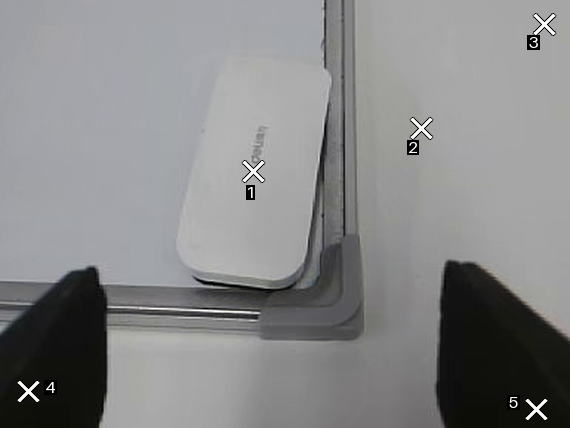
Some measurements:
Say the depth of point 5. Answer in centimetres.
8.7 cm
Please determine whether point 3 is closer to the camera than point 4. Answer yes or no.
no
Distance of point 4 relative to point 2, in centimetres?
33.5 cm
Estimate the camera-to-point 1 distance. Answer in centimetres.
36.3 cm
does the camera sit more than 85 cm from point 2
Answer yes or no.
no
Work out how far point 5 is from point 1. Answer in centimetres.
28.3 cm
